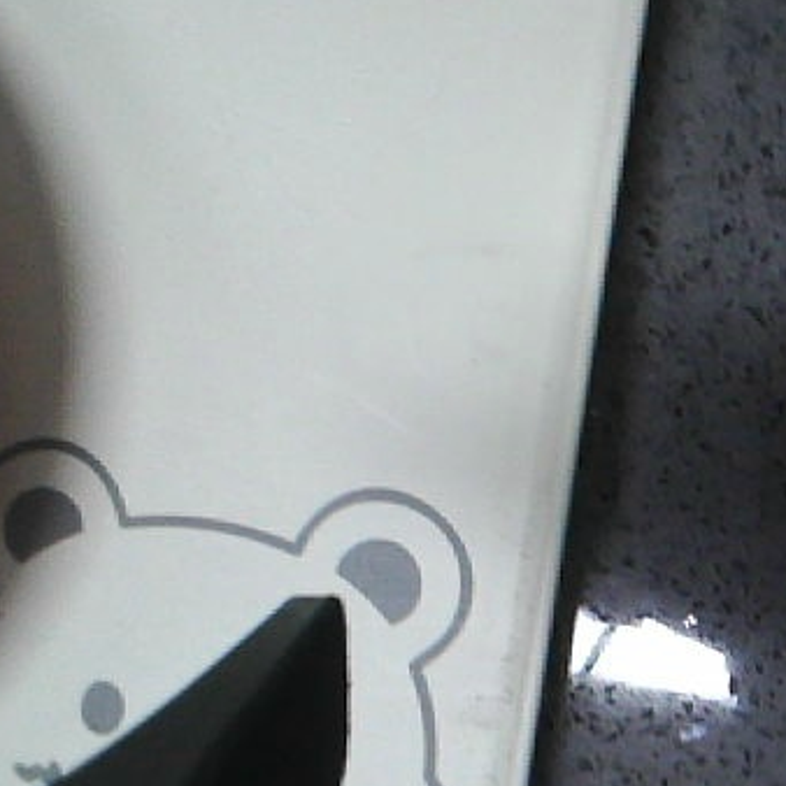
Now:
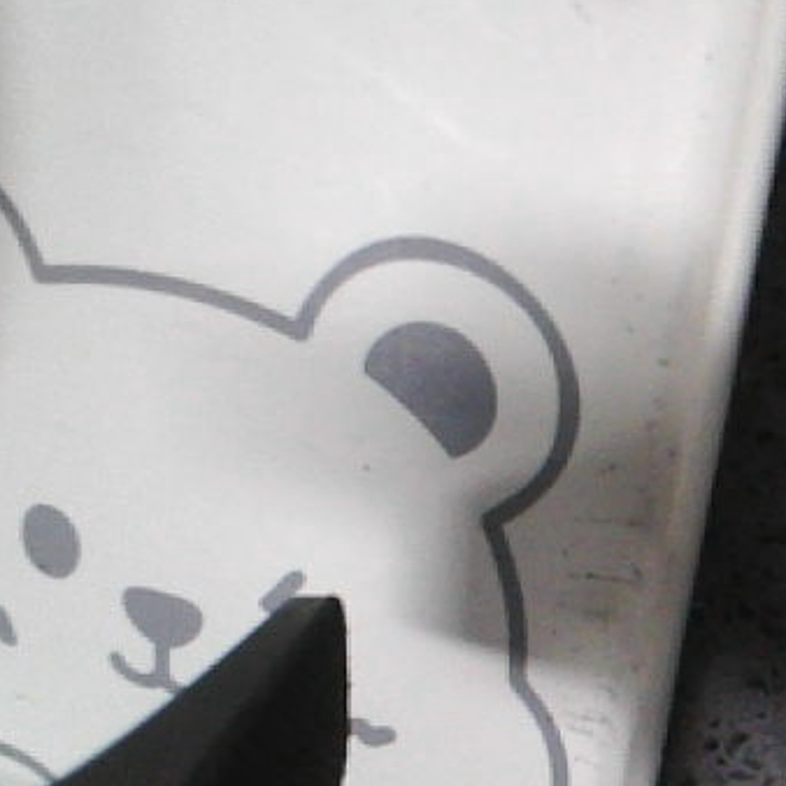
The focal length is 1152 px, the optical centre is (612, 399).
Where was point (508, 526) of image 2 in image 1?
[426, 669]
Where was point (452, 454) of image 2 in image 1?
[391, 623]
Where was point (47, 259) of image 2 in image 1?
[130, 513]
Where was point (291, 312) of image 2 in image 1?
[292, 538]
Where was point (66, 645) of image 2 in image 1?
out of view
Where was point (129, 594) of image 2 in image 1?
hidden
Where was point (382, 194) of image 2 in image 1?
[354, 463]
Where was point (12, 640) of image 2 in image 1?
out of view
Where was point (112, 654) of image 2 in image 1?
out of view
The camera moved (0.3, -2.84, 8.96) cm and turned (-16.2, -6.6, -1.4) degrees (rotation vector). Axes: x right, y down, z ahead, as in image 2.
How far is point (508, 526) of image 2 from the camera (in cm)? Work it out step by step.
Same point in image 1: (426, 669)
Lens distortion: small
With the camera's turn undone = (426, 669) rotated by (16.2, 6.6, 1.4) degrees = (562, 334)
Disparity in y = 334 - 526 = -192 px
Pixels from centre = 334 - 399 = -65 px
Depth = (focal length * move down - pixels from centre * move ahead) / disparity = (1152 * (-2.84) - (-65) * 8.96) / (-192) = (-3271.68 - (-582.4)) / (-192) = -2689.28 / (-192) = 14.0 cm
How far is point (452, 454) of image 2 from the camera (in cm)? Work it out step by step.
Same point in image 1: (391, 623)
Lens distortion: small
With the camera's turn undone = (391, 623) rotated by (16.2, 6.6, 1.4) degrees = (528, 289)
Disparity in y = 289 - 454 = -165 px
Pixels from centre = 289 - 399 = -110 px
Depth = (focal length * move down - pixels from centre * move ahead) / disparity = (1152 * (-2.84) - (-110) * 8.96) / (-165) = (-3271.68 - (-985.6)) / (-165) = -2286.08 / (-165) = 13.9 cm
